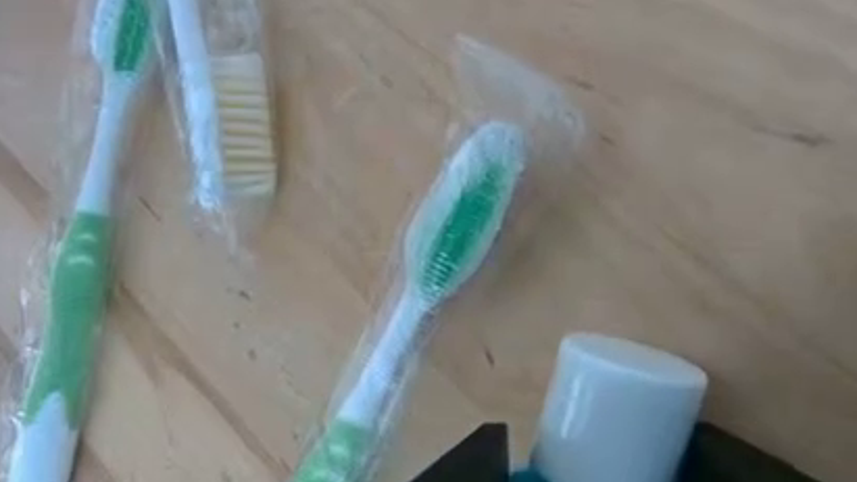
Input: The white cap at <620, 422> is not as close as the wrapped slim toothbrushes at <382, 362> to which side edge of the photo, right or left?
Output: Left
Input: Is the pixel column number of the white cap at <620, 422> lower than that of the image's centre column?
Output: No
